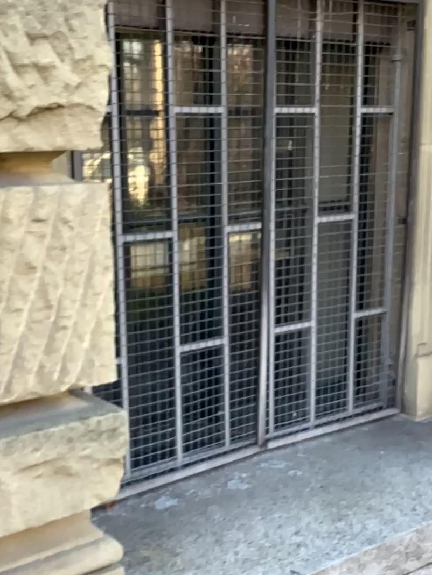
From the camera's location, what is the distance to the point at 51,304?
5.90 feet

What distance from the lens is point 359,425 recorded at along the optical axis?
10.5ft

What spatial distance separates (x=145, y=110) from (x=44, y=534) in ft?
3.95

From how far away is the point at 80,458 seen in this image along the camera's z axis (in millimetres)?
1840

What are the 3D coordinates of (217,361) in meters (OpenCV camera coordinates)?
(0.01, 0.24, 2.83)

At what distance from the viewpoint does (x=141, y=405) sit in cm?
261

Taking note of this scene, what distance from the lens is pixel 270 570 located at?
217 centimetres

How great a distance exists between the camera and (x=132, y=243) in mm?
2487

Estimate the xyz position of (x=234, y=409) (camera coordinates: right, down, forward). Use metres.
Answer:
(0.06, 0.42, 2.93)

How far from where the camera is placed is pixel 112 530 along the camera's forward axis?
238cm

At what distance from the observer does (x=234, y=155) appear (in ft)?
9.02

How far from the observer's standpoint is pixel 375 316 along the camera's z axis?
3.20 metres

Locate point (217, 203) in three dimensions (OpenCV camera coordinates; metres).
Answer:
(0.01, -0.26, 2.73)
